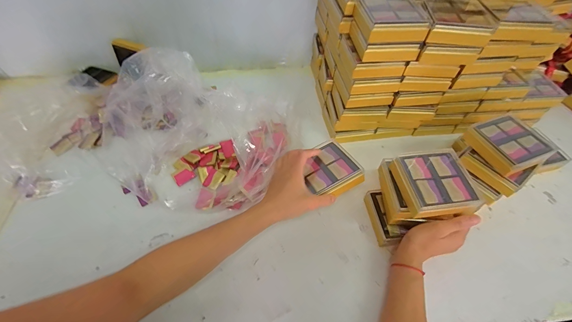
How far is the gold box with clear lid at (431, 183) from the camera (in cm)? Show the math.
Edge pixels: (390, 164), (483, 202)
True size ≈ 15.9 cm
Size in the image = √((483 - 390)² + (202 - 164)²) = 100 px
Focal length ≈ 270 px
Distance from the camera = focal length × true size / size in the image = 270 × 15.9 / 100 = 42.9 cm
